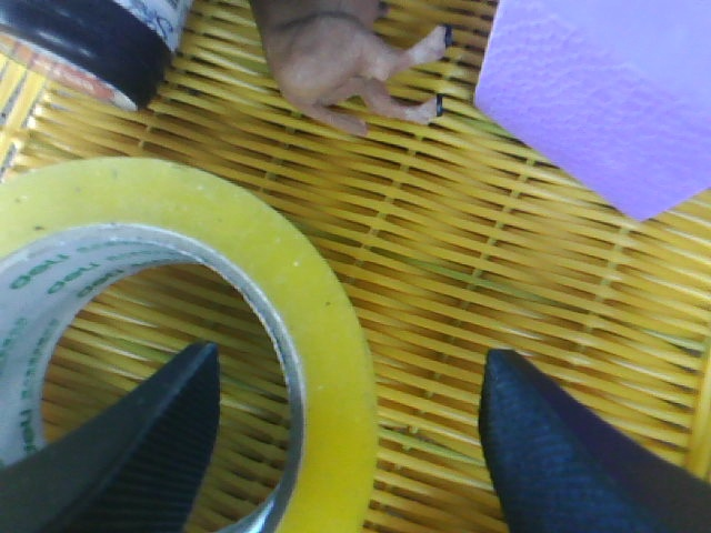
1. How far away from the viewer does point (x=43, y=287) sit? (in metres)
roughly 0.136 metres
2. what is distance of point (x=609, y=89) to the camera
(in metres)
roughly 0.116 metres
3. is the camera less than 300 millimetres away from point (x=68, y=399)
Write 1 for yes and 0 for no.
1
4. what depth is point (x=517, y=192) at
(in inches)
roughly 6.6 inches
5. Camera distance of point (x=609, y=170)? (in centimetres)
roughly 14.6 centimetres
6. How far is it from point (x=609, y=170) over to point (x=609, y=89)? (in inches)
roughly 1.4 inches
